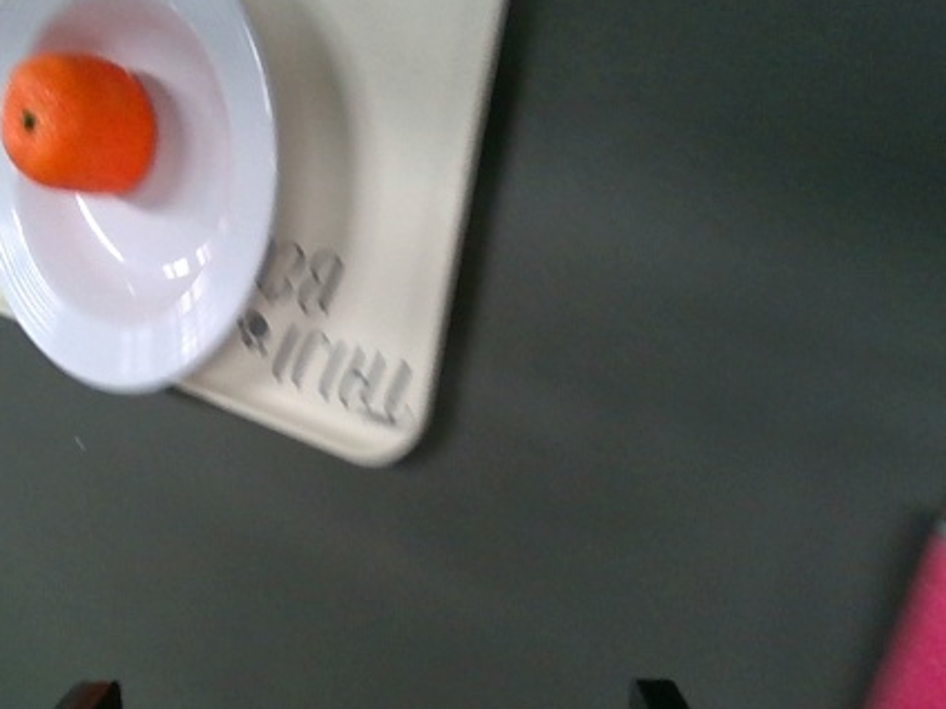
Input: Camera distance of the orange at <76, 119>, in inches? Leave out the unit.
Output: 15.7
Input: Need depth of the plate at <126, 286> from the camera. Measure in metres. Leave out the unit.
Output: 0.464
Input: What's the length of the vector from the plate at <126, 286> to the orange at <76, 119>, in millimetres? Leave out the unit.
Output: 95
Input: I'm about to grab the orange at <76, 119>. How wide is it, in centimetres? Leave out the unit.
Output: 7.1
